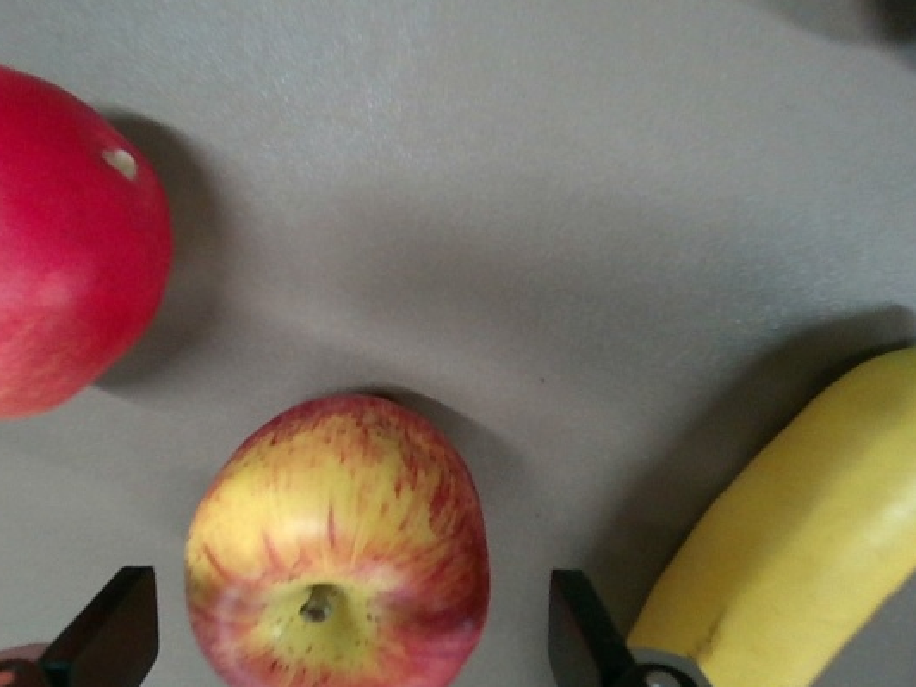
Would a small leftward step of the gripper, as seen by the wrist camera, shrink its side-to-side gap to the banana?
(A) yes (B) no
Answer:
(B) no
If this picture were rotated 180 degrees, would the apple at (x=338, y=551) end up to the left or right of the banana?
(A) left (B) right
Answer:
(B) right
